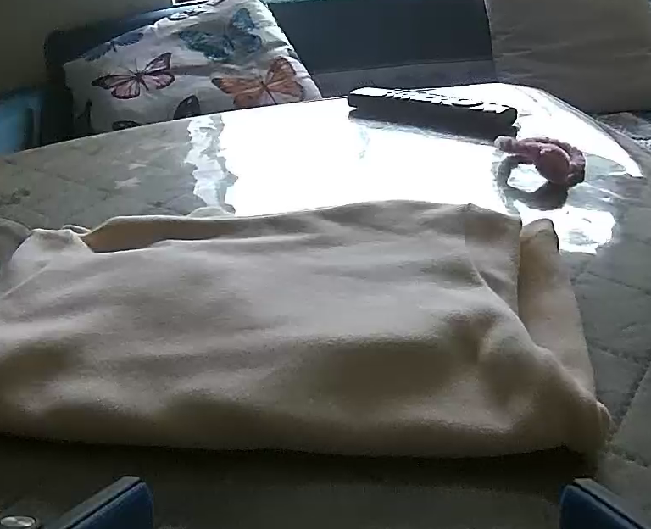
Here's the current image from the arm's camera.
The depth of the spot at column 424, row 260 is 28 cm.
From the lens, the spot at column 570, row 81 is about 180 cm away.
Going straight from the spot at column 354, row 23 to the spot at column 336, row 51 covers 11 cm.
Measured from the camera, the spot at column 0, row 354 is 24 cm away.
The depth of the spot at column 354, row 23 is 185 cm.
